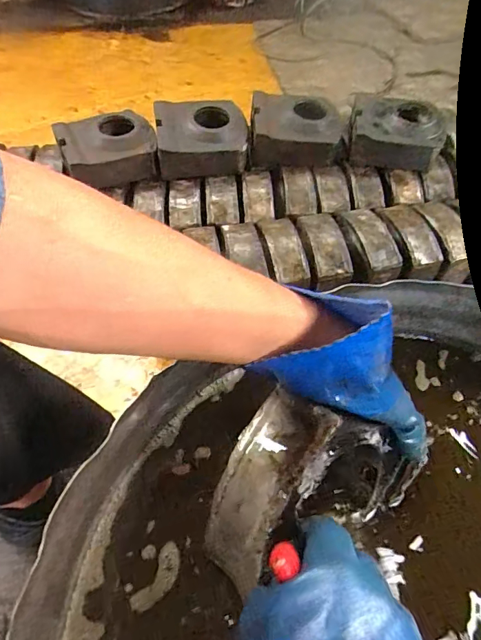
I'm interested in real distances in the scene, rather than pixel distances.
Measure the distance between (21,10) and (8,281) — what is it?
257.7cm

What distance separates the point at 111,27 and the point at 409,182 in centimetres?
170.1

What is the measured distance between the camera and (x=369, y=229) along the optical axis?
82.8 cm

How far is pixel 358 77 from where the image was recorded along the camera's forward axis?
5.178 ft

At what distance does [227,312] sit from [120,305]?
0.062 metres

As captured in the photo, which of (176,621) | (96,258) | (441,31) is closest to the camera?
(96,258)

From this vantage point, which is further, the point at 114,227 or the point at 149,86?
the point at 149,86

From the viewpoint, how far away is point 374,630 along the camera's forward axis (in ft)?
0.692

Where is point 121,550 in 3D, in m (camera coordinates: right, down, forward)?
(-0.103, 0.199, 0.379)

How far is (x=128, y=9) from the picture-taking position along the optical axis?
6.204 feet

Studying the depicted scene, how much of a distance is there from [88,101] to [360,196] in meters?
1.142

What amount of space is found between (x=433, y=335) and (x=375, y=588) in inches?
12.75

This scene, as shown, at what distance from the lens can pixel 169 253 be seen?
236 millimetres

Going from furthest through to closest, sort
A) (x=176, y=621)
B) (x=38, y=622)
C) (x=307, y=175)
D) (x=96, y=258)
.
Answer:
(x=307, y=175) > (x=176, y=621) > (x=38, y=622) > (x=96, y=258)

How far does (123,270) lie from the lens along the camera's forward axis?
0.705 ft

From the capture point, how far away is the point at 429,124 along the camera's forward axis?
900 millimetres

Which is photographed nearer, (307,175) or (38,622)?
(38,622)

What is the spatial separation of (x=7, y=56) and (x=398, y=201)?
66.93 inches

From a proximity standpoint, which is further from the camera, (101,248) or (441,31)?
(441,31)

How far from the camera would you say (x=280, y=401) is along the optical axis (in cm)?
33.8

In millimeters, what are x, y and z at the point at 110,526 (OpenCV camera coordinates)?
(-115, 183, 389)

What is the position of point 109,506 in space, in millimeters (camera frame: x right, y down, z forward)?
(-117, 168, 395)

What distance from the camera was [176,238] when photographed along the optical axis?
0.243 metres
